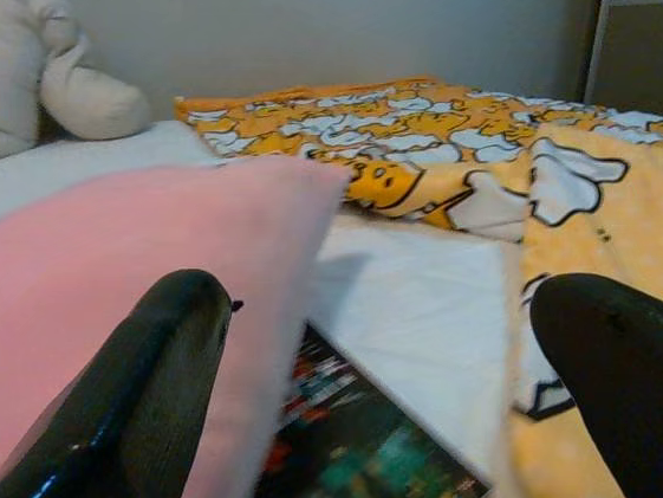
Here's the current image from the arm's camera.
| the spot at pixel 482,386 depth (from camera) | 13in |
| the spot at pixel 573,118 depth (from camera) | 34in |
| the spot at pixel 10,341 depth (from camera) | 7in |
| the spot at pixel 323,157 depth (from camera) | 29in |
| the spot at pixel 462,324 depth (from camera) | 16in |
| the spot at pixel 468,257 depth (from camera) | 19in |
